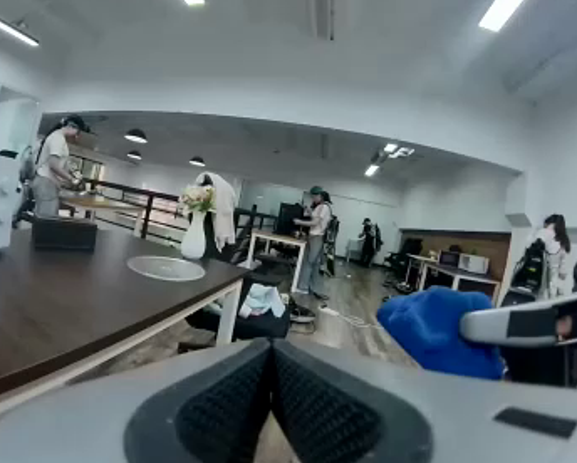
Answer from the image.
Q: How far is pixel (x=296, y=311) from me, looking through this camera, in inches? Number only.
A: 101.0
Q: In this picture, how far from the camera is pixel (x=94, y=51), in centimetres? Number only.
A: 318.1
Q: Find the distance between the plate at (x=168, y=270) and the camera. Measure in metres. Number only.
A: 0.762
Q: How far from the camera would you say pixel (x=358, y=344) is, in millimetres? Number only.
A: 2263
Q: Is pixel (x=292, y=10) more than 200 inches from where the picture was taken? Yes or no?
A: No.
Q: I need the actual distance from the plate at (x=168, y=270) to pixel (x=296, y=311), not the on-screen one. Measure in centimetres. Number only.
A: 198.6
